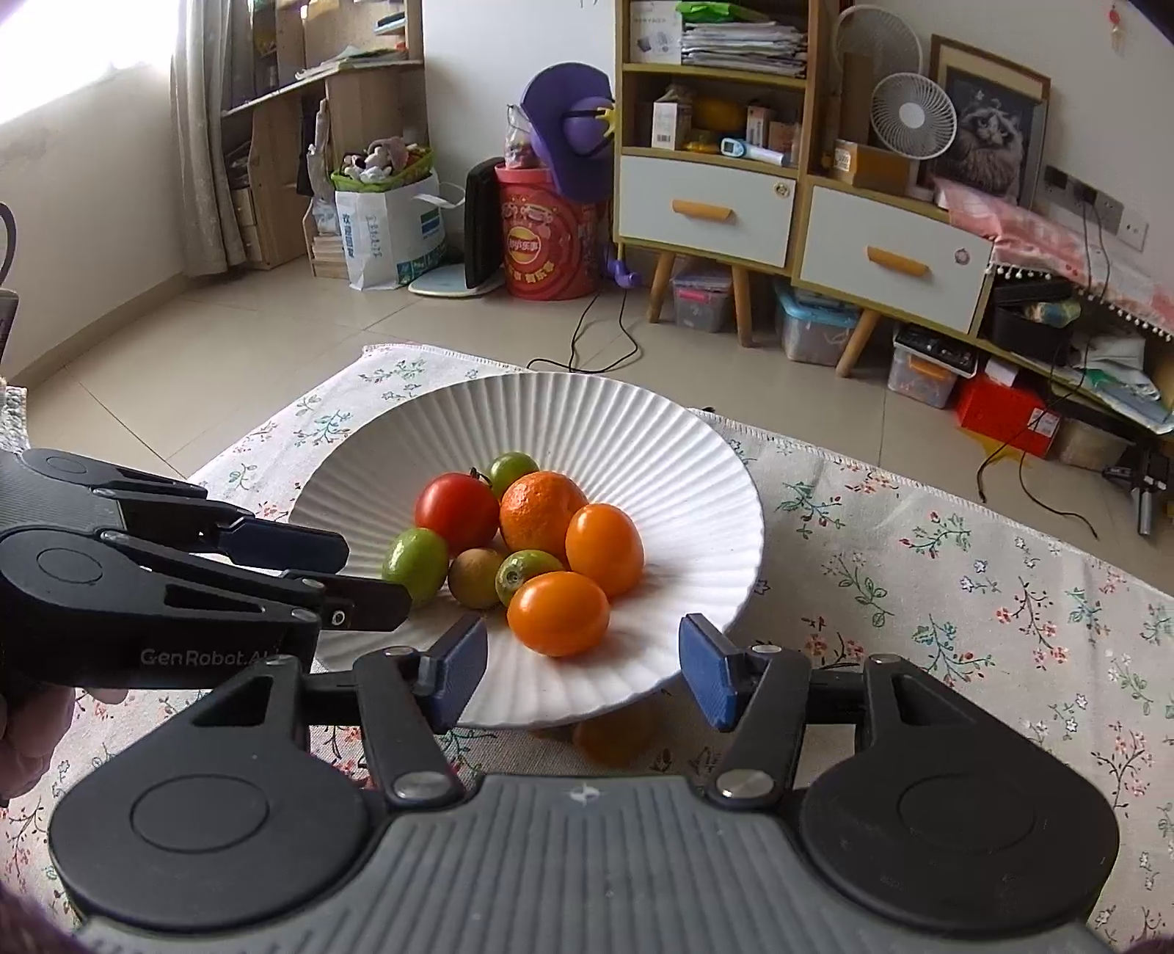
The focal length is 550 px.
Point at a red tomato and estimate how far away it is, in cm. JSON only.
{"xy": [456, 511], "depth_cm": 23.2}
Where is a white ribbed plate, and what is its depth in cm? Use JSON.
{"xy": [660, 470], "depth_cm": 26.4}
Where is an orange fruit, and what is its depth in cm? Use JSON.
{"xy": [613, 742], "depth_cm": 17.5}
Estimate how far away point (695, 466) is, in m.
0.26
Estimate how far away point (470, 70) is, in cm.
117.4
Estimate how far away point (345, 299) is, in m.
1.40
